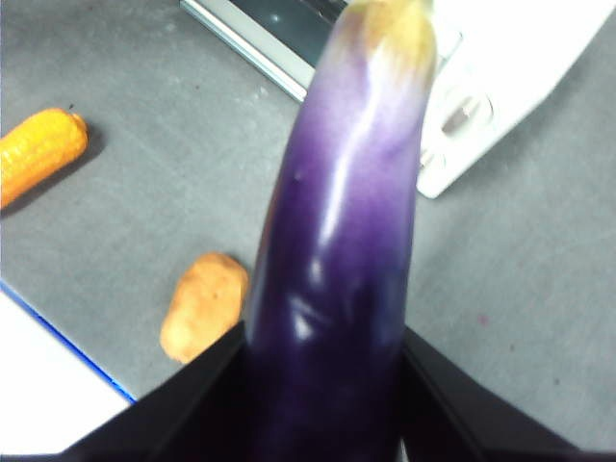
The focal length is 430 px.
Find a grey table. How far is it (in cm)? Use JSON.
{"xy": [165, 172], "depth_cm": 41.6}
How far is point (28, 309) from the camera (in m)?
0.359
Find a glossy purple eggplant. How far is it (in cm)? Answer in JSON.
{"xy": [337, 269], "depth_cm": 8.4}
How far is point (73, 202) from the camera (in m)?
0.392
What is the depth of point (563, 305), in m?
0.443
